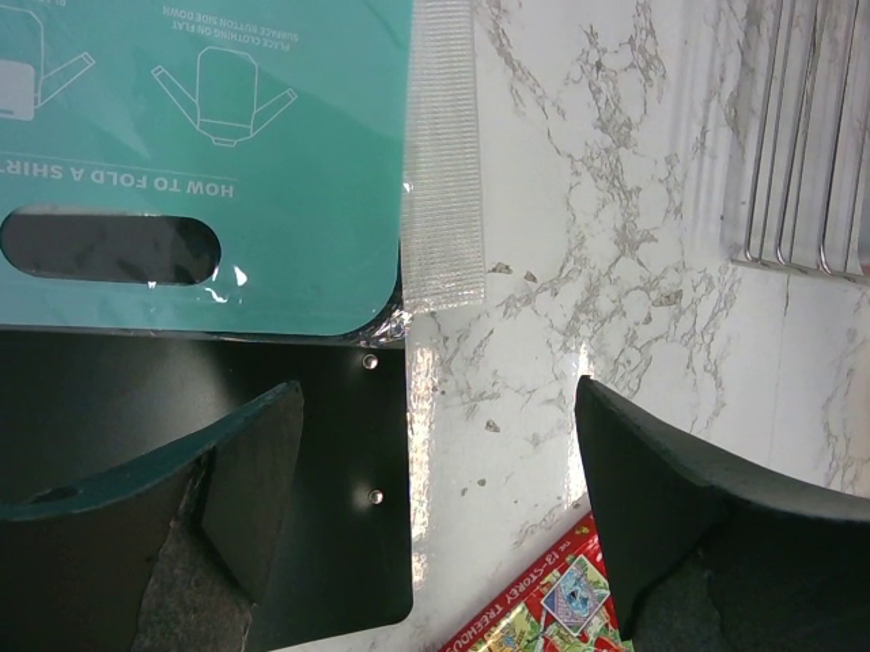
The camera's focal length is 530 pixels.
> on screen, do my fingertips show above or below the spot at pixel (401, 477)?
above
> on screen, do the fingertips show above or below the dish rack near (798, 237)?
below
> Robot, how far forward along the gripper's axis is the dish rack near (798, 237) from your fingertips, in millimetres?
205 millimetres
